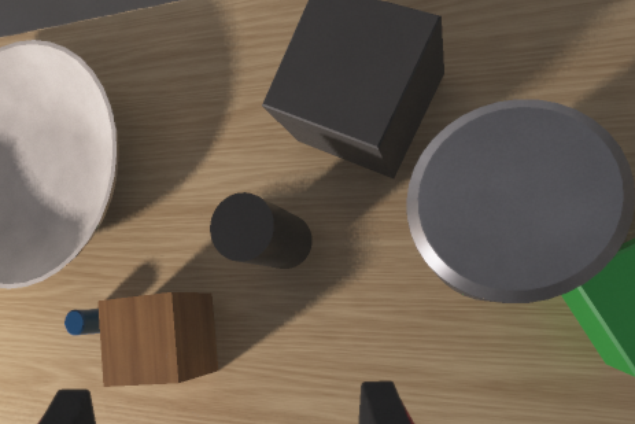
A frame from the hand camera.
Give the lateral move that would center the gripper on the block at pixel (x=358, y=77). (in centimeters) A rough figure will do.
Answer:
6 centimeters to the right
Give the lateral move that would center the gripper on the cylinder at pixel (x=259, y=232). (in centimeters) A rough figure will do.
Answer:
1 centimeter to the right
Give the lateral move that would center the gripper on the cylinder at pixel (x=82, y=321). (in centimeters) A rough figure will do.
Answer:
11 centimeters to the left
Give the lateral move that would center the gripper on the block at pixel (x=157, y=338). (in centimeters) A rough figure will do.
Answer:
5 centimeters to the left
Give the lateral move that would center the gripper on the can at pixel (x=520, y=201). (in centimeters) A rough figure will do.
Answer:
9 centimeters to the right
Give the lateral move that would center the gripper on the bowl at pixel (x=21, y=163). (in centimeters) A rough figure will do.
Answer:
17 centimeters to the left
